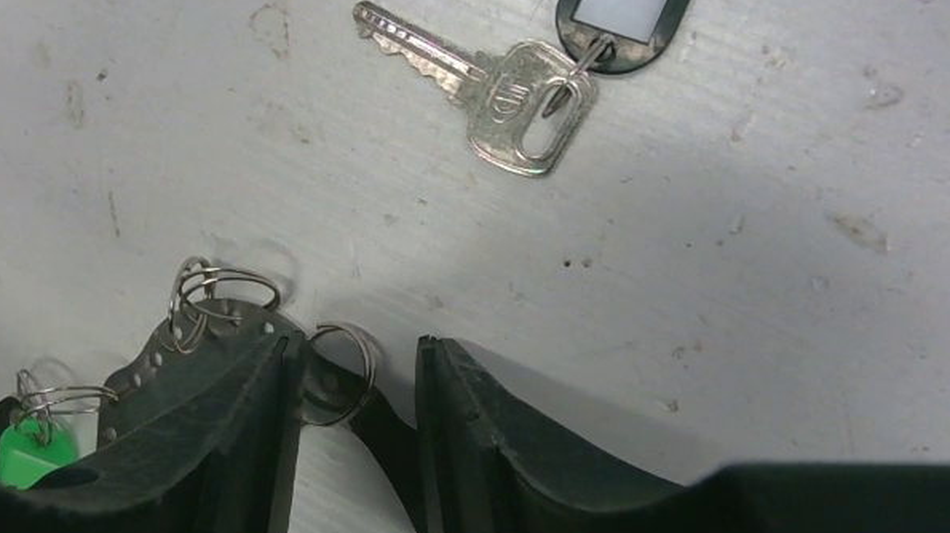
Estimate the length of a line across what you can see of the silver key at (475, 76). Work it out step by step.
True size ≈ 5.2 cm
Opposite edges: (358, 4), (572, 135)
Size in pixels = √((572 − 358)² + (135 − 4)²) = 251 px
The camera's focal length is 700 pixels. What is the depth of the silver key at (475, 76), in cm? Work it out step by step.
Depth = focal length × true size ÷ size in pixels = 700 × 5.2 ÷ 251 = 14.5 cm
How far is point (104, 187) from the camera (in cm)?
17.7
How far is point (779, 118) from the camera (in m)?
0.122
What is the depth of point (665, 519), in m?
0.038
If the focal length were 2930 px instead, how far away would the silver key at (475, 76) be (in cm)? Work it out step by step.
Depth = focal length × true size ÷ size in pixels = 2930 × 5.2 ÷ 251 = 60.7 cm
